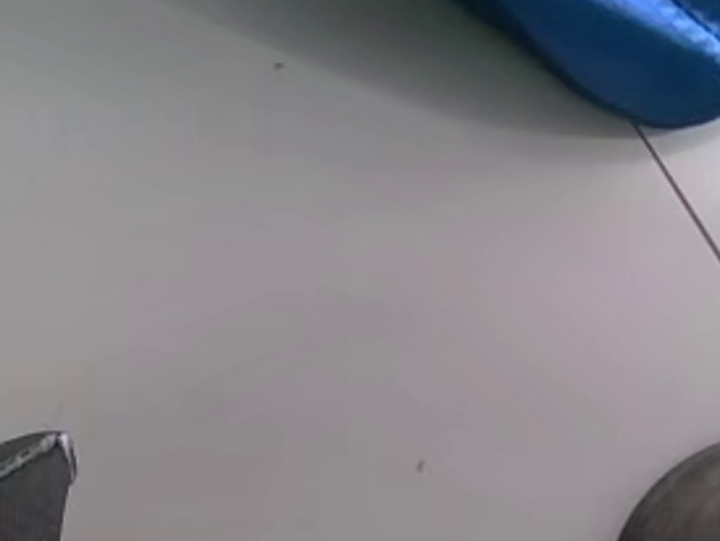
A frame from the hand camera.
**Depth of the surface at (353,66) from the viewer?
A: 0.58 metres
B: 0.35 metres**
B

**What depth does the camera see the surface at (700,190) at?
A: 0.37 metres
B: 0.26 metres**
A

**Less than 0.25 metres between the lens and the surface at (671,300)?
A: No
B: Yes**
A

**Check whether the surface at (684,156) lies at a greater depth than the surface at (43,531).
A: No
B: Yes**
B

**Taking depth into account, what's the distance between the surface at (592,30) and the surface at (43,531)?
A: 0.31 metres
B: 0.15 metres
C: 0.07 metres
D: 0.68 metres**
A

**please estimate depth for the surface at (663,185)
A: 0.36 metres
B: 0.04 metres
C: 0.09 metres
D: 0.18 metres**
A

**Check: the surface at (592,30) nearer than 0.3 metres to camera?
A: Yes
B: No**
B

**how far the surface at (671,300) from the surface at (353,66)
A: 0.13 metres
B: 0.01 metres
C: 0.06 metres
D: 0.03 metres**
A

